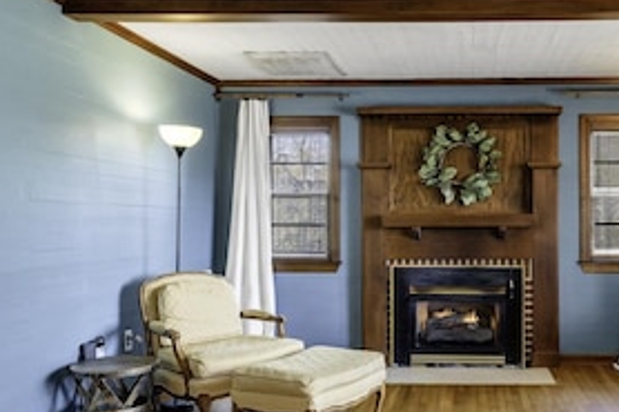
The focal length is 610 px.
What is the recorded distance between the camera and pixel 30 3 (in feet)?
11.9

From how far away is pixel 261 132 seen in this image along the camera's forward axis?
5575mm

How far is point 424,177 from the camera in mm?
5214

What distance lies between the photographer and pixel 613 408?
12.1ft

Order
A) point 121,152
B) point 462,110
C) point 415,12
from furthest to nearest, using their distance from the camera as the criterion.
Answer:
1. point 462,110
2. point 121,152
3. point 415,12

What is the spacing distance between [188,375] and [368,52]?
8.24 ft

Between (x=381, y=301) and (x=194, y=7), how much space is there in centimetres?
279

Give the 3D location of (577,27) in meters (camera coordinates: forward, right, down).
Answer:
(3.67, 1.71, -1.14)

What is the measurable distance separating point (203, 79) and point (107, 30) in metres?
1.39

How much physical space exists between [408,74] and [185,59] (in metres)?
1.73

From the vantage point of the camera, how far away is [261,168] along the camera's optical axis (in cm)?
552

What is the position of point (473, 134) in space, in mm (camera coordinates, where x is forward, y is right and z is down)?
(5121, 1420, -613)

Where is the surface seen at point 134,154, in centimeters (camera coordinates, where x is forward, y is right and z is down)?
(447, -109, -33)

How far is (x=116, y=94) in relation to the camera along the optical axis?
14.2 ft

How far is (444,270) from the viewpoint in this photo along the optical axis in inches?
205

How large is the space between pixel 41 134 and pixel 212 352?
4.84 ft

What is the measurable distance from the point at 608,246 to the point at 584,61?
64.8 inches

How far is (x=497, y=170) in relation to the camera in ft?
16.8

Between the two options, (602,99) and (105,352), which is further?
(602,99)

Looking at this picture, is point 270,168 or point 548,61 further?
point 270,168

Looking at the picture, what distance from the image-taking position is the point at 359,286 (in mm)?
5452

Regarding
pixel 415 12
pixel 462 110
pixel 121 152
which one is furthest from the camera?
pixel 462 110

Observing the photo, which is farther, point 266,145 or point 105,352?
point 266,145
